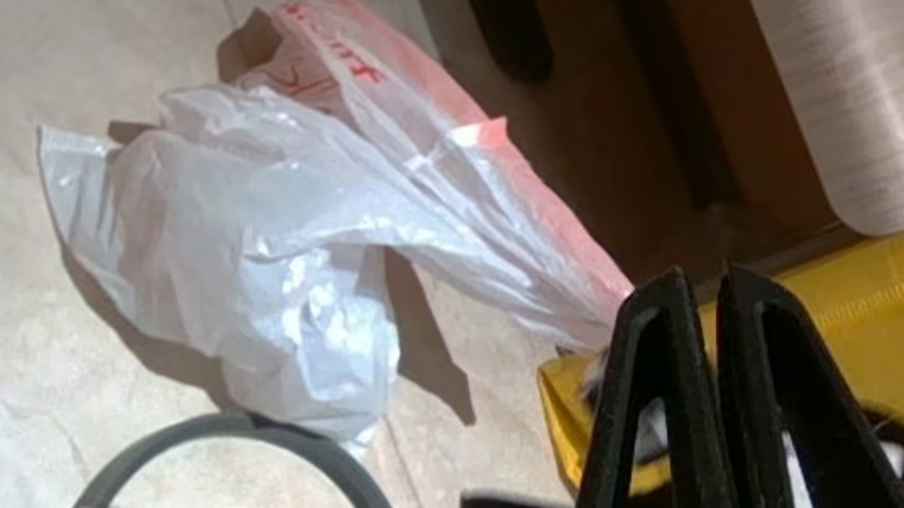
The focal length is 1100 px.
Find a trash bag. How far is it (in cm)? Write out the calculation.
Pixel: (325, 161)
Opposite edges: (187, 345), (482, 112)
Span in pixels = √((482 - 187)² + (345 - 112)²) = 376 px
Physical span ≈ 23.8 cm
Distance = focal length · physical span / span in pixels = 1100 · 23.8 / 376 = 69.6 cm
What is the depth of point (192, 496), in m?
0.703
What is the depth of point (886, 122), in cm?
73.6
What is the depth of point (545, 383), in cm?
96.8
